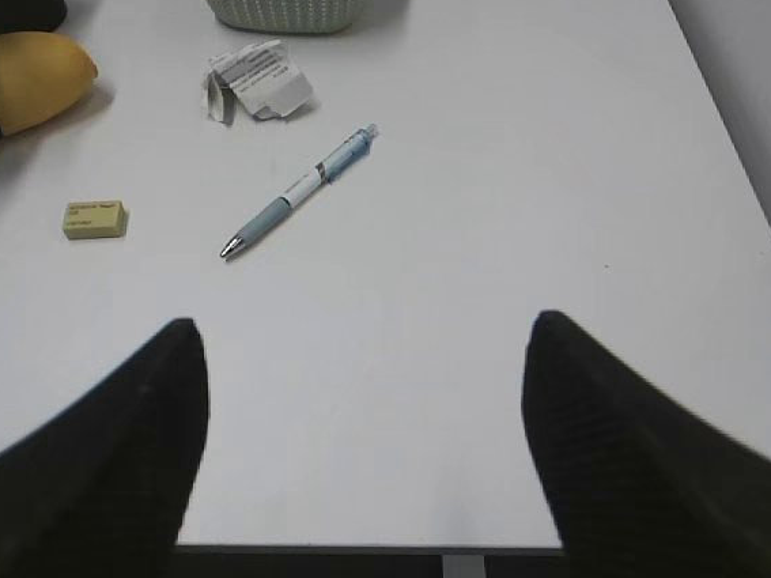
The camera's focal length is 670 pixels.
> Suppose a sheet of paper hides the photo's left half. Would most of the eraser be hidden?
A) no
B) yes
B)
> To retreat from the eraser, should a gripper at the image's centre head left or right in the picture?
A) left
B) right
B)
